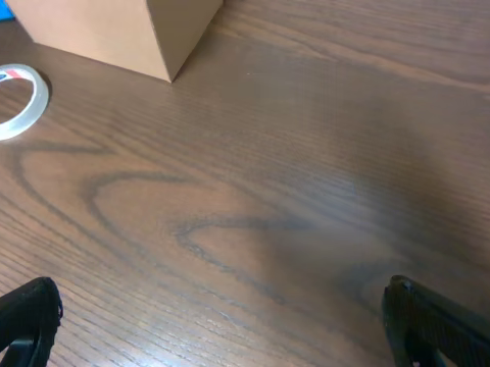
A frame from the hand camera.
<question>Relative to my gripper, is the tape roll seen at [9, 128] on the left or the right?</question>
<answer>left</answer>
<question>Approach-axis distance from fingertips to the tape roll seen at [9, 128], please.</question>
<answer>about 0.250 metres</answer>
